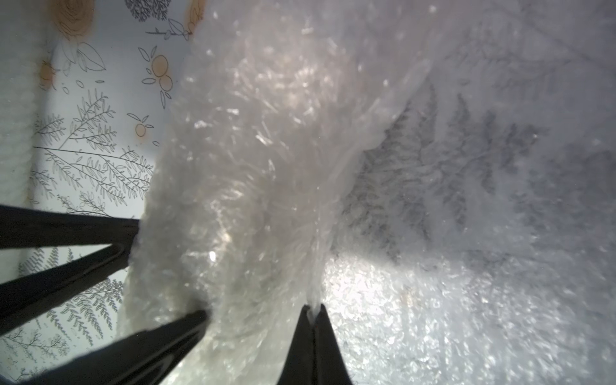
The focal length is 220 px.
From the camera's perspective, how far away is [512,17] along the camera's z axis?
9.1 cm

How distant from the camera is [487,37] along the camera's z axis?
0.09 m

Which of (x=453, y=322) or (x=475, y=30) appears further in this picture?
(x=453, y=322)

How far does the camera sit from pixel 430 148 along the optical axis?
10.7 cm

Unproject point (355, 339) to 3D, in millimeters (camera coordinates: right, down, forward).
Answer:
(28, 85, 135)

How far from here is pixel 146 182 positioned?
6.10 inches

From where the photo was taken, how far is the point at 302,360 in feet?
0.22

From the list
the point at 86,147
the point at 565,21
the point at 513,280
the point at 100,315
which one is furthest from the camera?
the point at 100,315

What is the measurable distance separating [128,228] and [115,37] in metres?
0.13

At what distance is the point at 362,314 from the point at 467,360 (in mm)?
61

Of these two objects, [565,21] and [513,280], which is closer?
[565,21]

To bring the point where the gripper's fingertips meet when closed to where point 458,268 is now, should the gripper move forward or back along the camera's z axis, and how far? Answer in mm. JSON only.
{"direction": "forward", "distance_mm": 18}

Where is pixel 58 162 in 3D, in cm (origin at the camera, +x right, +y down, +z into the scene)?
(-20.3, -2.4, 17.3)

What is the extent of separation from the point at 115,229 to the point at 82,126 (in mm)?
127

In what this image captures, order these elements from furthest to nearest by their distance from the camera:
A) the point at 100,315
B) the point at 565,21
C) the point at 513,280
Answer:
the point at 100,315
the point at 513,280
the point at 565,21

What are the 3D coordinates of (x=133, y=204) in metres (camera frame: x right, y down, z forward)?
(-0.133, 0.007, 0.161)

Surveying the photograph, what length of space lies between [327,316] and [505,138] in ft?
0.36

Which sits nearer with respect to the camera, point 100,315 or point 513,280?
point 513,280

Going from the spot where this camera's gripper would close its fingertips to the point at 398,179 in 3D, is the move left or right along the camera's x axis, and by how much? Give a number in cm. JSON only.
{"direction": "right", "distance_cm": 4.5}

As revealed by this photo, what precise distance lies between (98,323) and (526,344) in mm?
320

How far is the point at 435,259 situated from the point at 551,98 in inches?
3.26

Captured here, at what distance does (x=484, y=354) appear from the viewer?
0.387 feet

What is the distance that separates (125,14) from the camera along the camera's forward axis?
13.5 centimetres

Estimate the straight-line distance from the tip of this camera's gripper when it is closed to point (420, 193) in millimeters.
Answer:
77

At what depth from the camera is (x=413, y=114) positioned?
106mm

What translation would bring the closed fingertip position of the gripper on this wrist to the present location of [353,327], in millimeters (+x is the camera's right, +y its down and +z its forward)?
(26, 27, 39)

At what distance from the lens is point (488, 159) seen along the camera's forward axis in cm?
10.2
